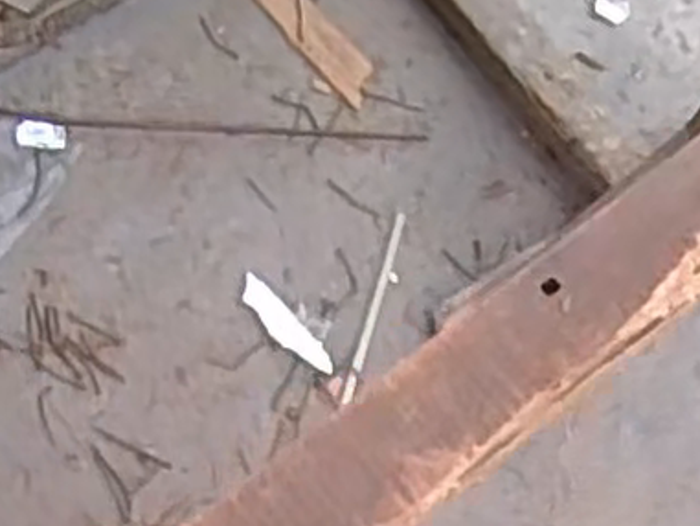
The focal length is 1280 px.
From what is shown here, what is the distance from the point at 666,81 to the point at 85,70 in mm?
716

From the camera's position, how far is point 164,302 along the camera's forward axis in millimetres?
1433

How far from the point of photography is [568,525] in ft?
4.493

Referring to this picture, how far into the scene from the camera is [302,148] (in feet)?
4.960

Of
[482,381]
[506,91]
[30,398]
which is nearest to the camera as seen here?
[482,381]

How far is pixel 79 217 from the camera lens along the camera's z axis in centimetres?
146.0

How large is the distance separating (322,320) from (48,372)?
1.006 ft

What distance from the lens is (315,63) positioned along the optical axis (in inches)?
61.10

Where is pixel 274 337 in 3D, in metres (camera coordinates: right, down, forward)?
(-0.084, 0.082, 1.417)

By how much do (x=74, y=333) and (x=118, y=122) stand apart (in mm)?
262

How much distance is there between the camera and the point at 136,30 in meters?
1.537

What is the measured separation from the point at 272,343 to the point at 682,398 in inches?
17.71

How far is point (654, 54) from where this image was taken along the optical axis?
1616 millimetres

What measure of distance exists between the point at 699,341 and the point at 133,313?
632mm

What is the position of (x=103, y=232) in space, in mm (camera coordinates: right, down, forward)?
(-284, -35, 1458)

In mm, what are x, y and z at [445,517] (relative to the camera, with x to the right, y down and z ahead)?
(98, 263, 1353)

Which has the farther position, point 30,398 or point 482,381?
point 30,398

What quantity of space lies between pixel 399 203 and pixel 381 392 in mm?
900

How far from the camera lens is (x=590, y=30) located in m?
1.610

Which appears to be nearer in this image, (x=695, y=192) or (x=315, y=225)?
(x=695, y=192)

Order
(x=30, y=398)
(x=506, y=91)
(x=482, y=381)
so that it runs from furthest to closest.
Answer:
1. (x=506, y=91)
2. (x=30, y=398)
3. (x=482, y=381)

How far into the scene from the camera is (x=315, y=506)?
57.6cm

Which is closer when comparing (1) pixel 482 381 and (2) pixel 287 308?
(1) pixel 482 381
